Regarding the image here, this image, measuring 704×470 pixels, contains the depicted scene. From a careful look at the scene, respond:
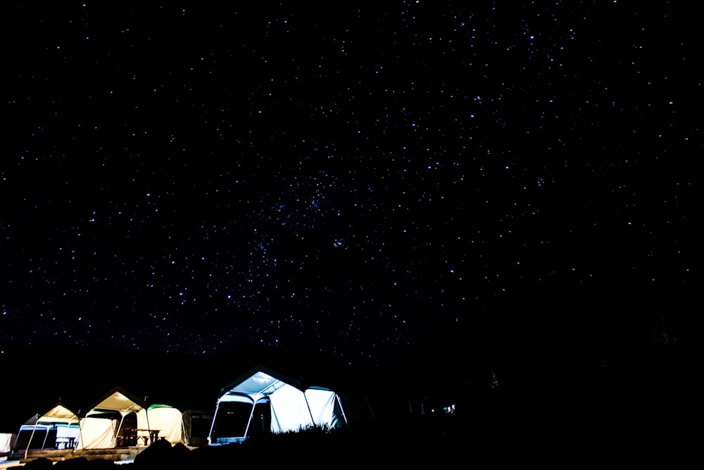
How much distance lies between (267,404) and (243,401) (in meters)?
1.46

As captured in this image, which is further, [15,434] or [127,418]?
[127,418]

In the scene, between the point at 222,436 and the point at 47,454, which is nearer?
the point at 47,454

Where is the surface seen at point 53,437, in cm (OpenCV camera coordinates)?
(-1465, 996, 1731)

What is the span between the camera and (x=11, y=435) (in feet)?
48.5

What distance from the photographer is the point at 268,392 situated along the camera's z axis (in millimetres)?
14891

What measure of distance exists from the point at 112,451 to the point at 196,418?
6.58m

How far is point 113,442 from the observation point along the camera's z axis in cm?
1659

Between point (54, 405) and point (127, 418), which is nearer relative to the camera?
point (54, 405)

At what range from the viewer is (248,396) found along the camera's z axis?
1459cm

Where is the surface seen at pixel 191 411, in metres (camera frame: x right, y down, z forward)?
(-8.03, 8.82, 17.66)

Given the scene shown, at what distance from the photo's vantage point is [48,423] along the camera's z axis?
51.9ft

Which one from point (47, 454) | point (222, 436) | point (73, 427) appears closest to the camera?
point (47, 454)

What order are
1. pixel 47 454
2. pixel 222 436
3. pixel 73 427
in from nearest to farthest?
pixel 47 454, pixel 73 427, pixel 222 436

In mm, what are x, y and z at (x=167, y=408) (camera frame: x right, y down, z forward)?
(-9210, 8664, 17625)

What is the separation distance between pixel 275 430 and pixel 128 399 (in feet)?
20.9

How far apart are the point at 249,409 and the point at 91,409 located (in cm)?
909

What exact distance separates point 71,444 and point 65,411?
9.74ft

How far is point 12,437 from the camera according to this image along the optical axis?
48.9 feet

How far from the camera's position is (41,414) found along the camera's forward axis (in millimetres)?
13594

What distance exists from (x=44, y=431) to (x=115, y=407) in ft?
18.6

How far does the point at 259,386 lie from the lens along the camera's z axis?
1391 centimetres

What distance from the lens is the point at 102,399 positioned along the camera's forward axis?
13680 millimetres
